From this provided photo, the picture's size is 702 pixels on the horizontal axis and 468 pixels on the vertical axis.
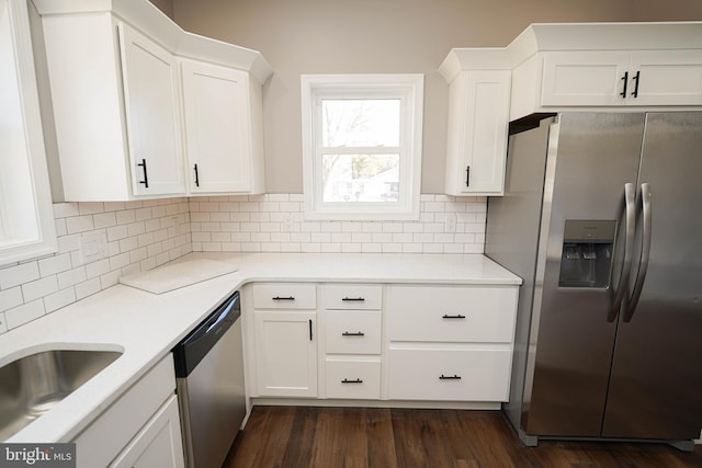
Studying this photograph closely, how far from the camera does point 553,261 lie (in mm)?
1592

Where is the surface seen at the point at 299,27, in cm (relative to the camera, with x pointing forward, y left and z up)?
(222, 36, 147)

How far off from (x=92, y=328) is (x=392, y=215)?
1.86 meters

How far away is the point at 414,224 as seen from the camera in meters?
2.43

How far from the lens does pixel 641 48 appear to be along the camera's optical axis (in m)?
1.58

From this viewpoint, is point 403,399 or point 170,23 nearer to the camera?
point 170,23

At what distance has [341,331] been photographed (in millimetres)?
1944

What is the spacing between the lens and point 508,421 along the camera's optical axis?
6.41 ft

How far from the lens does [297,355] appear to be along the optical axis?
6.47 feet

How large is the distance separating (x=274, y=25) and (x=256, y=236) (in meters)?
1.54

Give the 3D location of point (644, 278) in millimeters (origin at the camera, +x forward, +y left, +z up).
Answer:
(1552, -1458, -224)

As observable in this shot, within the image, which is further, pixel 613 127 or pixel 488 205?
pixel 488 205

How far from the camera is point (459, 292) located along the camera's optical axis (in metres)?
1.87

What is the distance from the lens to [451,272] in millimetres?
1944

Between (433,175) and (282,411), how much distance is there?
1.97 meters

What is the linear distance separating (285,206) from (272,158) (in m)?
0.38

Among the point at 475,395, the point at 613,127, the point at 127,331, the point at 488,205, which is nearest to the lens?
the point at 127,331

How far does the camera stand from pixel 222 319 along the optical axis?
1.50 meters

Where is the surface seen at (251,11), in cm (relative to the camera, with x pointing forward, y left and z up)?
(221, 70, 158)

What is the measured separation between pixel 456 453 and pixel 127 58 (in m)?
2.55

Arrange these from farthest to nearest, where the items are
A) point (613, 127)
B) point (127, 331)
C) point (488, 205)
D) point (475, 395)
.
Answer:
point (488, 205) > point (475, 395) > point (613, 127) > point (127, 331)

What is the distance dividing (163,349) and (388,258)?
158cm

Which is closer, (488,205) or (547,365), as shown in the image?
(547,365)
